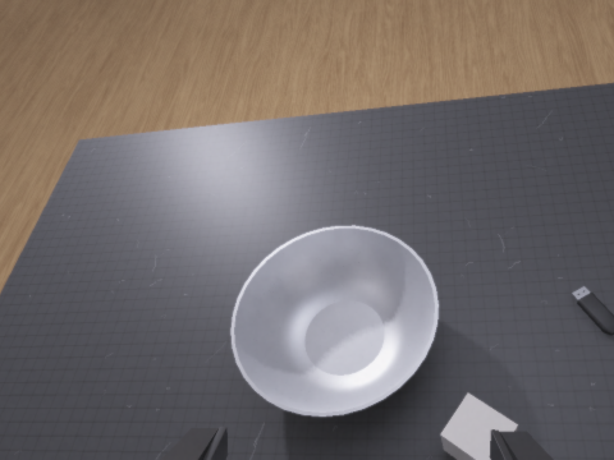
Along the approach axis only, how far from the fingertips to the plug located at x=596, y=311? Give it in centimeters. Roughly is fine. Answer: 34 centimeters
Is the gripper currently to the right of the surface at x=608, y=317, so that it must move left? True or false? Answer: False
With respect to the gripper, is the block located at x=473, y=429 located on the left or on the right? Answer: Right
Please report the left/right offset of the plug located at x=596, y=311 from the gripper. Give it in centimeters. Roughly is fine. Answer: Right by 21 centimeters
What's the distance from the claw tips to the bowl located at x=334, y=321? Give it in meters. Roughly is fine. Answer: 0.40 meters
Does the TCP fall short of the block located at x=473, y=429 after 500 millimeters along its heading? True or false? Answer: False
